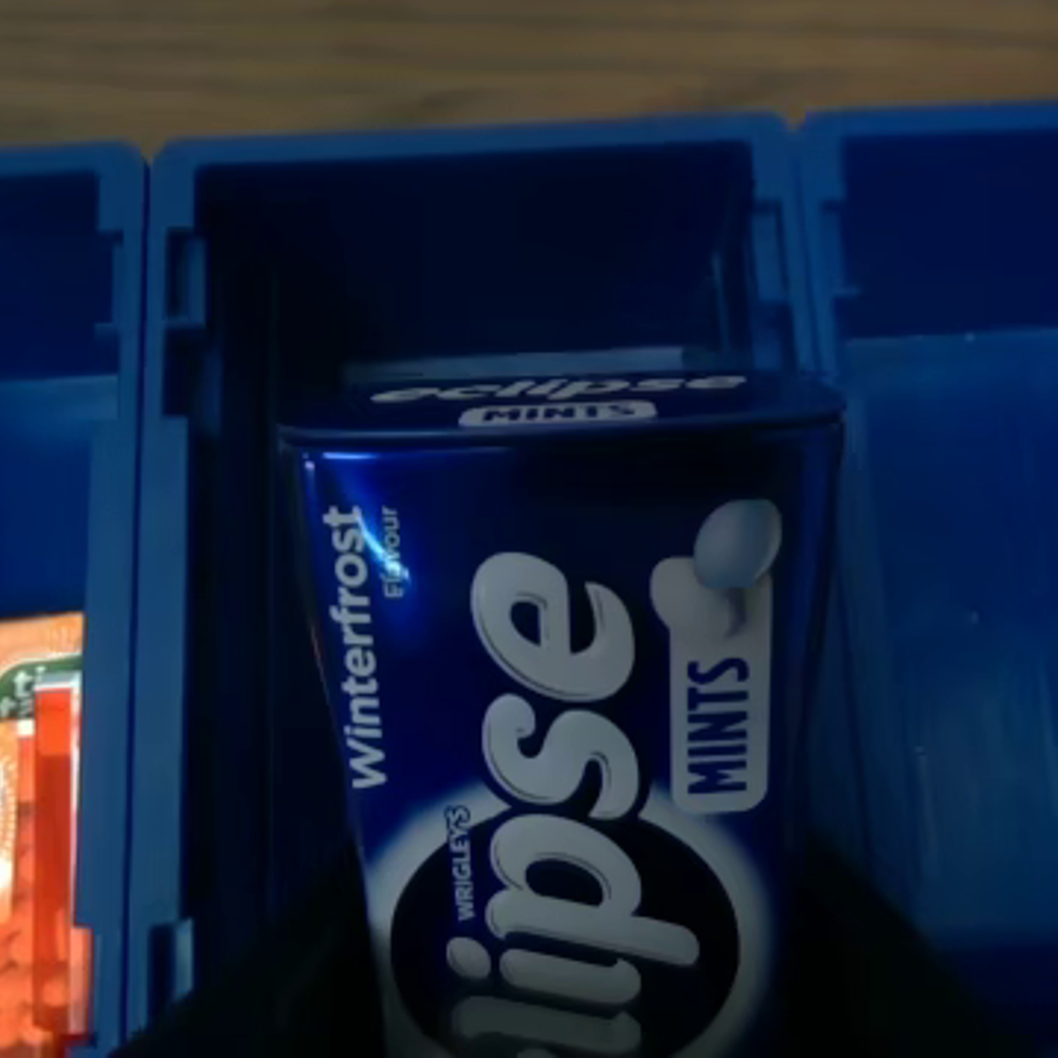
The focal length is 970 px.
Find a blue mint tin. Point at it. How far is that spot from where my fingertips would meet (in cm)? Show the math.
Where the fingertips would meet: pixel (609, 834), depth ≈ 9.9 cm
Blue mint tin: pixel (568, 768), depth ≈ 6.8 cm
Forward = object depth - fingertip depth = 6.8 - 9.9 = -3.1 cm
Right of the fingertips ≈ -0.3 cm
Down from the fingertips ≈ -1.4 cm
Straight-line distance = √(forward² + right² + down²) = √((-3.1)² + (-0.3)² + (-1.4)²) = 3.4 cm
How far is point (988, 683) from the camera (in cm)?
21.4
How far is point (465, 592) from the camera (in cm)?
6.4
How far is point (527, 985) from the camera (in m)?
0.071
